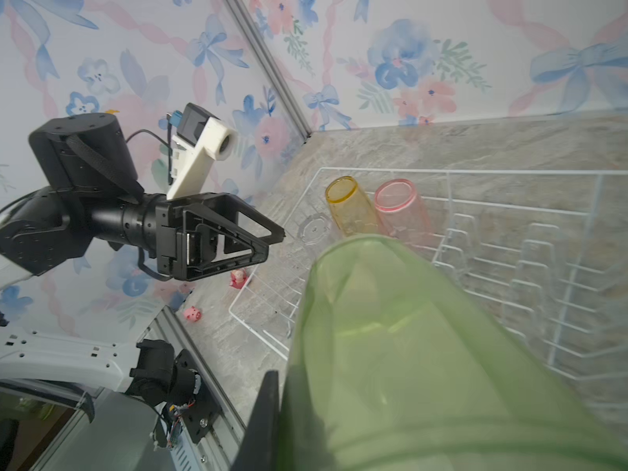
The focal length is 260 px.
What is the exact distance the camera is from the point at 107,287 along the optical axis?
0.63 metres

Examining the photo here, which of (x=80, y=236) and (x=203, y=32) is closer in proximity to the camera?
(x=80, y=236)

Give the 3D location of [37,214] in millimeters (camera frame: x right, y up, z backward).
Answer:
(-267, 19, -226)

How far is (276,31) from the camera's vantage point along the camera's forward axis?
28.72 inches

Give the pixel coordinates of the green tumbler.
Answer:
[417,346]

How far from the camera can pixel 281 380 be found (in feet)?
1.48

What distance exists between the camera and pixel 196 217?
221mm

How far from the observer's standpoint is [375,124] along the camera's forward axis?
2.431 ft

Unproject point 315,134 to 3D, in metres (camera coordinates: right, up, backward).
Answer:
(-0.001, 0.319, -0.891)

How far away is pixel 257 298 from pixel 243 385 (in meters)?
0.17

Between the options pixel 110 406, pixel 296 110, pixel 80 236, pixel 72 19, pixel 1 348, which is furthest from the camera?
pixel 296 110

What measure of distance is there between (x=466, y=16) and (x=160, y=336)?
3.079 ft

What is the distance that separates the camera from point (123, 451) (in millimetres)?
523

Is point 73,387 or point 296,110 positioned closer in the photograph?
point 73,387

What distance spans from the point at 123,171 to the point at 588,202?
57.5cm

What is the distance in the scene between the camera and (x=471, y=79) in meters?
0.57

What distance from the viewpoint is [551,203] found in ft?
1.37

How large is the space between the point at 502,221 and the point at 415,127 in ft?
1.04
